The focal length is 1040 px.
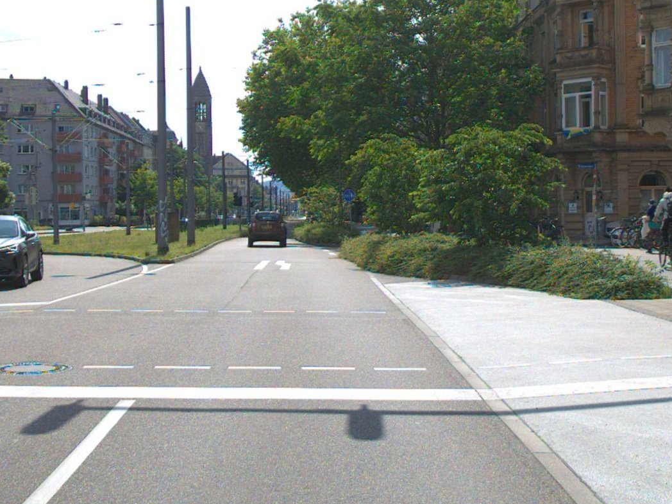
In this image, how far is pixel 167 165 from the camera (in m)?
34.4

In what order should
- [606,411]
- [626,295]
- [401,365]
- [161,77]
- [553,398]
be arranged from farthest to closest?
[161,77] > [626,295] > [401,365] > [553,398] > [606,411]

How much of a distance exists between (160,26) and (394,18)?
68.5 feet

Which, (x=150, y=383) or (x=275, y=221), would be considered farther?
(x=275, y=221)

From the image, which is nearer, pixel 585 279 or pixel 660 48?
pixel 585 279

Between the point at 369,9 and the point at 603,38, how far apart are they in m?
11.7

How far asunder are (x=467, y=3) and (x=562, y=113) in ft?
22.8

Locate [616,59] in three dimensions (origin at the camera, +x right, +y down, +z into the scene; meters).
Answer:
(13.71, -8.93, 50.21)

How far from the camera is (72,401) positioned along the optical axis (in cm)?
823

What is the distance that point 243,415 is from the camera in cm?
775

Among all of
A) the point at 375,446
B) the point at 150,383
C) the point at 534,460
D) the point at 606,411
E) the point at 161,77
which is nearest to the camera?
the point at 534,460

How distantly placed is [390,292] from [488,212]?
3927 millimetres

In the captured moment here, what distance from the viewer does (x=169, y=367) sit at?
396 inches

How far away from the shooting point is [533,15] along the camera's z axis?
59.3 m

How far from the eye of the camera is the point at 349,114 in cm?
5192

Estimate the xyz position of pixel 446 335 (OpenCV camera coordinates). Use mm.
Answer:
(1353, 969, 12730)

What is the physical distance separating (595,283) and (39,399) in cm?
1074

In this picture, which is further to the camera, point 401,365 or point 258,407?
point 401,365

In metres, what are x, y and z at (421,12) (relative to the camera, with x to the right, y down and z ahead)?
(4.49, -11.98, 53.90)

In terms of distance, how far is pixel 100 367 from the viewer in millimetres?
9995

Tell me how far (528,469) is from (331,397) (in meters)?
2.58

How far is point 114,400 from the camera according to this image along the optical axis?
826 cm

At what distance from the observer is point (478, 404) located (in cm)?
825
